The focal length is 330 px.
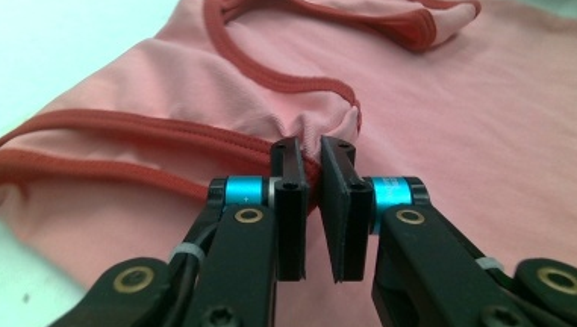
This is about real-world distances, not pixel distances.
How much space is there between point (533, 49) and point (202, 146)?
0.221m

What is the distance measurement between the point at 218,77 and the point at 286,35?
70 mm

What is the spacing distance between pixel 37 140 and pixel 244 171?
0.090 m

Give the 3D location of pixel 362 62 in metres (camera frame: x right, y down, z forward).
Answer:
(0.045, -0.061, 0.201)

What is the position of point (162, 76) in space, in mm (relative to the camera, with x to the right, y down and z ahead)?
(-66, -46, 171)

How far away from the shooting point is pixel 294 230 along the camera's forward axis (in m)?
0.081

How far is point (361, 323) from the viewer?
0.377 feet

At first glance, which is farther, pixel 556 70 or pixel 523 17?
pixel 523 17

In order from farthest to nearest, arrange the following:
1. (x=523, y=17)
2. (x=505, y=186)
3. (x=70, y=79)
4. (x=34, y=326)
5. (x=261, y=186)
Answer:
(x=523, y=17), (x=70, y=79), (x=505, y=186), (x=34, y=326), (x=261, y=186)

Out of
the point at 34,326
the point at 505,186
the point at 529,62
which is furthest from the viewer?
the point at 529,62

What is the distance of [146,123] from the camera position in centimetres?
12.7

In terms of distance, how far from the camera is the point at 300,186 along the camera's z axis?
80 mm

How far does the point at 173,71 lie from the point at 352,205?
132mm

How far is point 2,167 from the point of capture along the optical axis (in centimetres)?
11.7

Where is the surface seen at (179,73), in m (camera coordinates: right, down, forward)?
(-0.057, -0.047, 0.169)

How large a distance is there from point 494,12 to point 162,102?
0.235 m

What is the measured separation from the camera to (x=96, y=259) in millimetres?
104

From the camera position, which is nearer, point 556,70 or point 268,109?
point 268,109

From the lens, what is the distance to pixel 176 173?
0.131 metres

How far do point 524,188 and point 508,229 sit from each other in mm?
26

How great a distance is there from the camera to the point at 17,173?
121 mm

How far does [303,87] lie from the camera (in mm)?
176

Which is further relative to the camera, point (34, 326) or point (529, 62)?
point (529, 62)
